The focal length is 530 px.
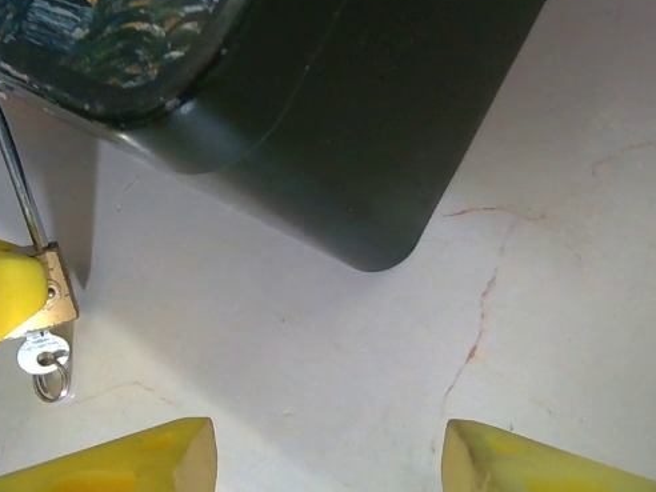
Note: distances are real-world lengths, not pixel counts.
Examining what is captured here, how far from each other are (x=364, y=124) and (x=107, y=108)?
0.146ft

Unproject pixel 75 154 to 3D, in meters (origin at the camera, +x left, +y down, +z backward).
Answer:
(0.101, -0.037, -0.209)

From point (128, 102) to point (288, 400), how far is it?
9.5 cm

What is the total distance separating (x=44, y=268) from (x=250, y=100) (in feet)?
0.43

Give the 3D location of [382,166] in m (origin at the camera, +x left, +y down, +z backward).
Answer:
(-0.011, -0.016, -0.104)

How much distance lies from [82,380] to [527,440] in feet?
0.48

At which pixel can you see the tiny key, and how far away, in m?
(36, 358), 0.175 m

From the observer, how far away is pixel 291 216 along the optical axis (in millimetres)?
95

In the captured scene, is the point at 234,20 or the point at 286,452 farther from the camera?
the point at 286,452

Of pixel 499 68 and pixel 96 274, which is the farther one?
pixel 96 274

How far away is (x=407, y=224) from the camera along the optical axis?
12.4cm

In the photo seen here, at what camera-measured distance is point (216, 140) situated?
67 millimetres

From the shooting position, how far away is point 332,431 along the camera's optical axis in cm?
12.9

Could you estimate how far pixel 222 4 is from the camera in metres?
0.06

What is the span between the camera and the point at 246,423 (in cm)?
14.0

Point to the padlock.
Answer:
[55,294]

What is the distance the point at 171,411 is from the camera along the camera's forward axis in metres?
0.15

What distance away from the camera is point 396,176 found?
110 mm

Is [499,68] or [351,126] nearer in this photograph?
[351,126]
